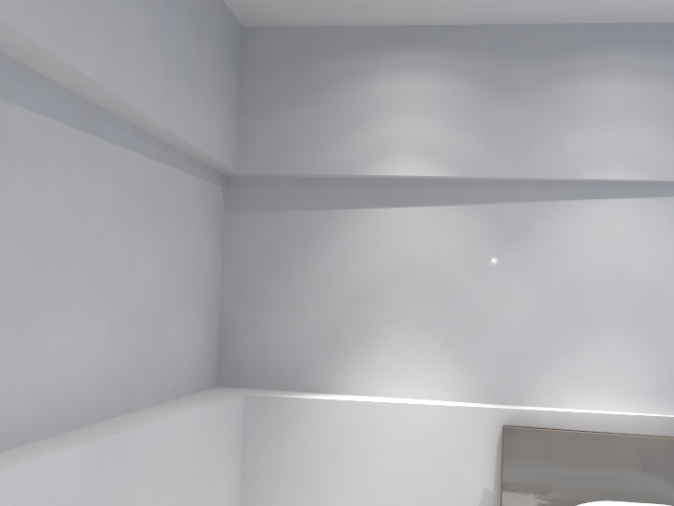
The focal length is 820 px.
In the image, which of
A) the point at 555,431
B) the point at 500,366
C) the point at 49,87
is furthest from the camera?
the point at 500,366

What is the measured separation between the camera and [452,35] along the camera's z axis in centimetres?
408

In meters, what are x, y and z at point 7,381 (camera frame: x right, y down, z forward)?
(-0.93, 0.36, 2.29)

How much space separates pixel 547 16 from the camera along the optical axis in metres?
3.93

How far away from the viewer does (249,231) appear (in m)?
4.26

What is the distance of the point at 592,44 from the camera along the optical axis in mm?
3997

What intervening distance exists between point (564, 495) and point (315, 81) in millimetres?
2305

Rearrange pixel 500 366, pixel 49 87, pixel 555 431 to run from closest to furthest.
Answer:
pixel 49 87, pixel 555 431, pixel 500 366

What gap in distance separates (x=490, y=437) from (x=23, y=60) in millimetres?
2641

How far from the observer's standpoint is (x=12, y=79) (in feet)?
7.48

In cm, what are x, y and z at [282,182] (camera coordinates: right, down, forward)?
(-28, -37, 425)

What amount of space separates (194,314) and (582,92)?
213 centimetres

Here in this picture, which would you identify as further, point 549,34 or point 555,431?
point 549,34

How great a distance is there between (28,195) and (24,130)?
19 centimetres

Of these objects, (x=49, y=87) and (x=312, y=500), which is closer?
(x=49, y=87)

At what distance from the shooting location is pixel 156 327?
11.1ft

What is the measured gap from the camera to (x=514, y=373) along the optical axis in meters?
4.00

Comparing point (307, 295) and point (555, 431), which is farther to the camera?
point (307, 295)

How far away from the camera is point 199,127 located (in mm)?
3547

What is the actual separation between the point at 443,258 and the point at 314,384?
91 centimetres

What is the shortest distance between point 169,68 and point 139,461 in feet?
4.82

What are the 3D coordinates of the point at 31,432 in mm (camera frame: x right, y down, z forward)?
(-915, 536, 2419)

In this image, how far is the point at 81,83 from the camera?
99.7 inches
